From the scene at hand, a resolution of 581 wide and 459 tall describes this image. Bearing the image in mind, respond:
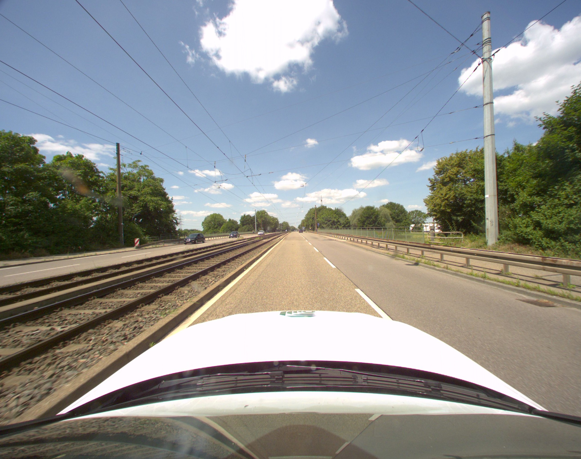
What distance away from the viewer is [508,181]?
11377mm

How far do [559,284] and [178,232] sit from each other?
4556cm

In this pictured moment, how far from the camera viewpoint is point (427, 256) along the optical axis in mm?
10588

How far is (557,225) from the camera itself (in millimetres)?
8043

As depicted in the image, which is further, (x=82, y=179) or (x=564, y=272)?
(x=82, y=179)

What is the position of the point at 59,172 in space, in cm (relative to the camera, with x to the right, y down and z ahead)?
(-2321, -548, 2148)

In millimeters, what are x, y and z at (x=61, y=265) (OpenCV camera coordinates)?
(-12953, 2073, 12091)

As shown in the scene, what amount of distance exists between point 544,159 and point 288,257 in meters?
12.5

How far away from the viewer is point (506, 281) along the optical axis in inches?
220

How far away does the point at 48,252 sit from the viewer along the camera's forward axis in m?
18.1

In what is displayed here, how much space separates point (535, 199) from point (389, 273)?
306 inches

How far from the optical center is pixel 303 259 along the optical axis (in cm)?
1094

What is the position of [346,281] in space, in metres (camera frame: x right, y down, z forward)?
(1.49, 1.52, 6.24)

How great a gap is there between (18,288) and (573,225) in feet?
57.2

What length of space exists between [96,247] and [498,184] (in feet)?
109

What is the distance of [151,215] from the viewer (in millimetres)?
32185

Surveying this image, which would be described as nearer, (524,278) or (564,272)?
(564,272)

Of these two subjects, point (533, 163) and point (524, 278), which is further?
point (533, 163)

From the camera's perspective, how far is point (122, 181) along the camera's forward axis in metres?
28.8

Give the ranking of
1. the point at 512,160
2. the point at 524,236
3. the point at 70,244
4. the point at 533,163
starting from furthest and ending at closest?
the point at 70,244 → the point at 512,160 → the point at 533,163 → the point at 524,236

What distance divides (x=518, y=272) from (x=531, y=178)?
22.0 ft

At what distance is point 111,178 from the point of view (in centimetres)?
3041

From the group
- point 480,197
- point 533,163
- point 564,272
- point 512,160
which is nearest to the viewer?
point 564,272
